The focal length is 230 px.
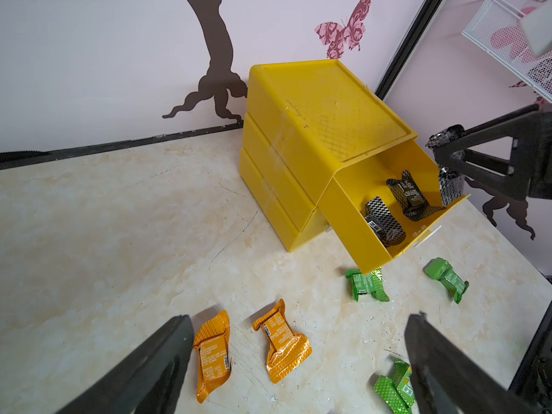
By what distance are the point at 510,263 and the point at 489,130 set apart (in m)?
0.57

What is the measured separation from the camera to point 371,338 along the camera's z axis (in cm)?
38.5

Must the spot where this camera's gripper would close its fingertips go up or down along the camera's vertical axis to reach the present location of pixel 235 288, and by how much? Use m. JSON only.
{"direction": "down", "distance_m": 0.076}

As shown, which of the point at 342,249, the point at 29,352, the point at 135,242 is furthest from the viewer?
the point at 342,249

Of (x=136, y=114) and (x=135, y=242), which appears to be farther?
(x=136, y=114)

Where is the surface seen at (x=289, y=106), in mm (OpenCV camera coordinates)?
(18, -122, 294)

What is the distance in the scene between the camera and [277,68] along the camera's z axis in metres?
0.34

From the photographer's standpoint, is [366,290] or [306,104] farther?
[366,290]

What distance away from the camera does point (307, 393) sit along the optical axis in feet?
1.09

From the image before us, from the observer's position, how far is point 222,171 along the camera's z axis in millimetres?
503

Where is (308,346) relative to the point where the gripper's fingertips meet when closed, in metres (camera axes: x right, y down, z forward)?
(0.043, 0.150, 0.257)

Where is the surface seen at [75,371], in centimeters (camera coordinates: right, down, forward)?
(-23.9, 18.4, 30.4)

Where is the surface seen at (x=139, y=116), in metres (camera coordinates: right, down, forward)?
(-0.282, -0.178, 0.497)

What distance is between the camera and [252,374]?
332 millimetres

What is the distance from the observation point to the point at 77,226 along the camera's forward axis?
0.39 metres

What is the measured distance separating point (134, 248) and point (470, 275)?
0.68m

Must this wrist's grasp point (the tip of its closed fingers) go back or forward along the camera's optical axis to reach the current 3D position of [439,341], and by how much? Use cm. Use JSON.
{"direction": "back", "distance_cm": 2.3}

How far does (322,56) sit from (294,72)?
346mm

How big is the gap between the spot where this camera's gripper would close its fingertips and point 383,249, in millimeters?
170

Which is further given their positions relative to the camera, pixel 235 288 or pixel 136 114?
pixel 136 114

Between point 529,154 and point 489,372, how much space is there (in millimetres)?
429

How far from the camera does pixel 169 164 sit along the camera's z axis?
0.48 m

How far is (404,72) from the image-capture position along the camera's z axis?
0.78 metres

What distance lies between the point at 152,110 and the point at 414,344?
1.876 ft

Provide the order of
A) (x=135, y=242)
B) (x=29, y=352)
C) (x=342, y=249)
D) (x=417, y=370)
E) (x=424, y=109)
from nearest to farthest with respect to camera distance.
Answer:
1. (x=417, y=370)
2. (x=29, y=352)
3. (x=135, y=242)
4. (x=342, y=249)
5. (x=424, y=109)

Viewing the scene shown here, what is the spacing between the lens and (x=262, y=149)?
14.70 inches

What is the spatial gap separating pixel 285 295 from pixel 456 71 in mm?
785
